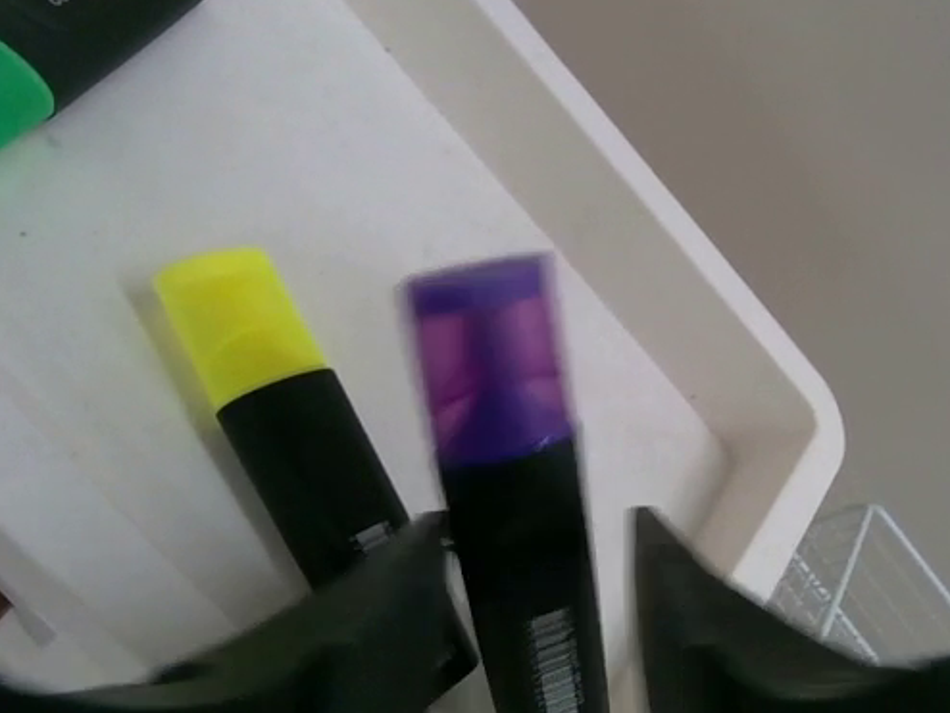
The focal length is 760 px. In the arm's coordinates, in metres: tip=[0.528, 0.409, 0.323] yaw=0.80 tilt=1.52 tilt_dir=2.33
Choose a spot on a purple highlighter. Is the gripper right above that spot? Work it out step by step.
Purple highlighter: at (504, 479)
Where the gripper would land: (538, 524)
Gap right in the picture ≈ -0.018 m
Gap up in the picture ≈ -0.003 m
Picture right, in the arm's axes = (cos(yaw), sin(yaw)) = (cos(0.80), sin(0.80)) = (0.697, 0.717)
Picture up, in the arm's axes = (-sin(yaw), cos(yaw)) = (-0.717, 0.697)
Move = gap right · picture right + gap up · picture up = -0.018 · (0.697, 0.717) + (-0.003) · (-0.717, 0.697) = (-0.010, -0.015) m
Goal = tip + move = (0.528, 0.409) + (-0.010, -0.015) = (0.518, 0.394) m
Length of the move = √((-0.010)² + (-0.015)²) = 0.018 m
Lined up (within 0.02 m)? 0.018 < 0.02, so yes
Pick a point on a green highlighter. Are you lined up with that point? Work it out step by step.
Green highlighter: at (24, 45)
Where the gripper would land: (538, 524)
Gap right in the picture ≈ -0.116 m
Gap up in the picture ≈ 0.082 m
Picture right, in the arm's axes = (cos(yaw), sin(yaw)) = (cos(0.80), sin(0.80)) = (0.697, 0.717)
Picture up, in the arm's axes = (-sin(yaw), cos(yaw)) = (-0.717, 0.697)
Move = gap right · picture right + gap up · picture up = -0.116 · (0.697, 0.717) + 0.082 · (-0.717, 0.697) = (-0.140, -0.026) m
Goal = tip + move = (0.528, 0.409) + (-0.140, -0.026) = (0.388, 0.383) m
Length of the move = √((-0.140)² + (-0.026)²) = 0.142 m
Lined up (within 0.02 m)? 0.142 ≥ 0.02, so no
